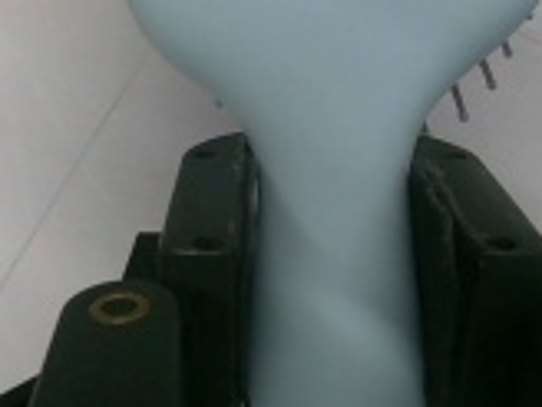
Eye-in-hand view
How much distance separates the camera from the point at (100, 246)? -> about 16.7 cm
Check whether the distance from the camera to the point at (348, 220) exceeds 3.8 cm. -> yes
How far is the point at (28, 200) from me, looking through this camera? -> about 16.9 cm
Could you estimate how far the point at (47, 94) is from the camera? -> about 17.5 cm
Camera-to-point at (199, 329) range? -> about 7.4 cm
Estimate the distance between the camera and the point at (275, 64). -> about 8.7 cm
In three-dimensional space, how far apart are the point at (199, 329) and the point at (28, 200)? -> about 10.8 cm
